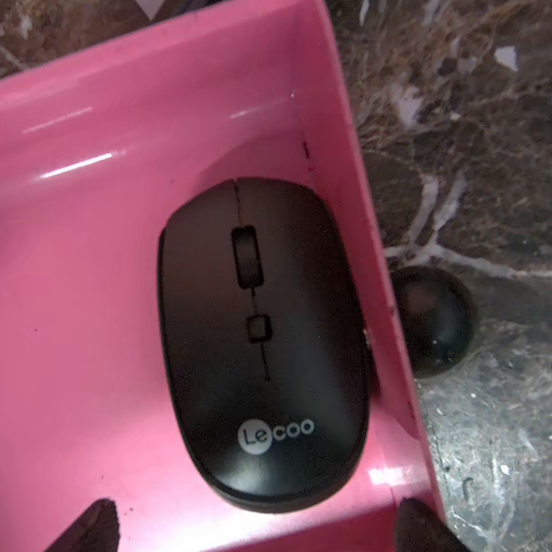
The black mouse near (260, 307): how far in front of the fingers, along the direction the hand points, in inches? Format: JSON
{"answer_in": 1.0}

